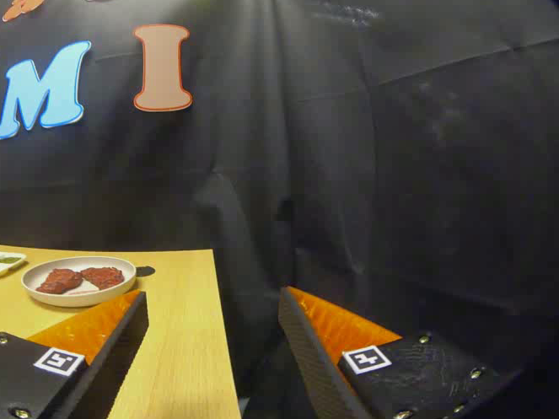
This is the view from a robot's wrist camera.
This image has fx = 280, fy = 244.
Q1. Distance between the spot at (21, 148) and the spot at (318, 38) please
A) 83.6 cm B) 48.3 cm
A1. A

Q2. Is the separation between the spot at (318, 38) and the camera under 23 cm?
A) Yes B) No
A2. B

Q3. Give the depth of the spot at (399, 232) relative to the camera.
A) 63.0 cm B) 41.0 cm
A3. A

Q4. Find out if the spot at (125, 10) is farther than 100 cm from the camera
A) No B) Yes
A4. A

